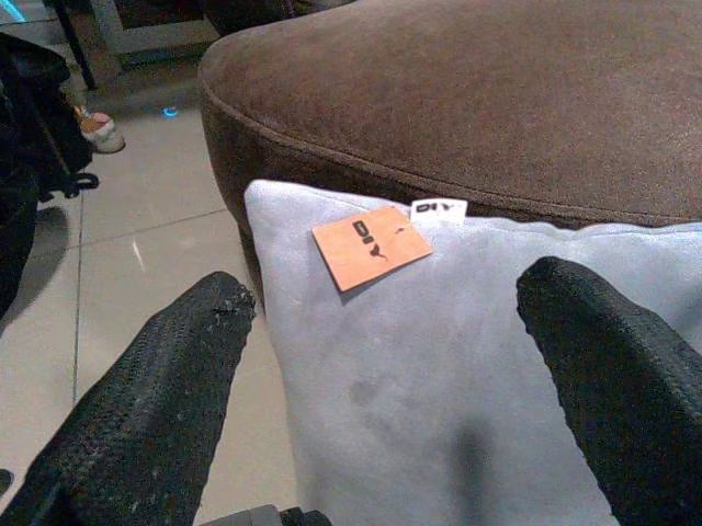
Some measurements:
- How far away from the viewer does the orange tag sit (centimetres)? Round it. Spell it out.
- twenty-four centimetres
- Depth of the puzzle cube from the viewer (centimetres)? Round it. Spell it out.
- not in the image
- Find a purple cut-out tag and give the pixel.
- no purple cut-out tag in this image
